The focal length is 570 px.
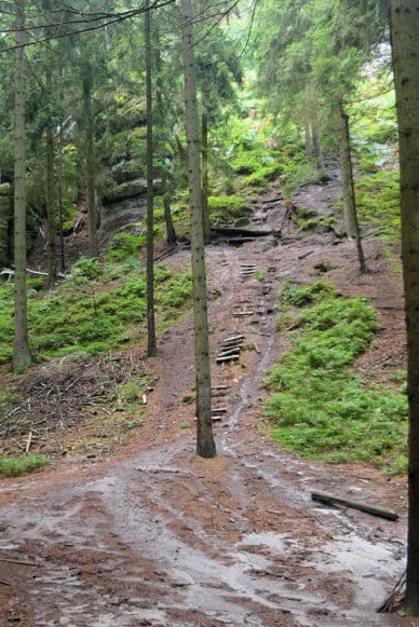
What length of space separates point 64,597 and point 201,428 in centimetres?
622

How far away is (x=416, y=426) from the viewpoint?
5463 millimetres

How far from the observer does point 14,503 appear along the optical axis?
883cm

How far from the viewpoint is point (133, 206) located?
28756 millimetres

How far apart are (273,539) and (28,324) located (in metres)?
14.7

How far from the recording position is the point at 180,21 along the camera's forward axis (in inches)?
522

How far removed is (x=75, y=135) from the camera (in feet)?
87.2

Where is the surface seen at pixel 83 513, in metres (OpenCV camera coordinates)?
(-1.93, 3.06, 8.29)

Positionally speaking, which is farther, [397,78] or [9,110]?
[9,110]

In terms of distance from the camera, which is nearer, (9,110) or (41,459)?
(41,459)

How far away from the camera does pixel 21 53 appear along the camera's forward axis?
1626 cm

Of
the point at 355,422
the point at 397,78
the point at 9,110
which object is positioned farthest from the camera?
the point at 9,110

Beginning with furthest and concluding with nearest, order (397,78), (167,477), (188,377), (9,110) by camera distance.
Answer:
(9,110) → (188,377) → (167,477) → (397,78)

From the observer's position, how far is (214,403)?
47.4 feet

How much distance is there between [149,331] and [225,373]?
2767 millimetres

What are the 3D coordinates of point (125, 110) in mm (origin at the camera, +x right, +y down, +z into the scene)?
(-4179, -9863, 28358)

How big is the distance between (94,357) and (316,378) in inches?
272

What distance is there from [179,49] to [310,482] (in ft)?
46.2

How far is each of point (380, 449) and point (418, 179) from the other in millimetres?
6889

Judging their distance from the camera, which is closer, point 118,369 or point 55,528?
point 55,528

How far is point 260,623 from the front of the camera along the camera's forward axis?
4.88 m

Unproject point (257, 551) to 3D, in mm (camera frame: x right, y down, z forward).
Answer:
(609, 3066, 7085)

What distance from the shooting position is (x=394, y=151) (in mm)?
30644
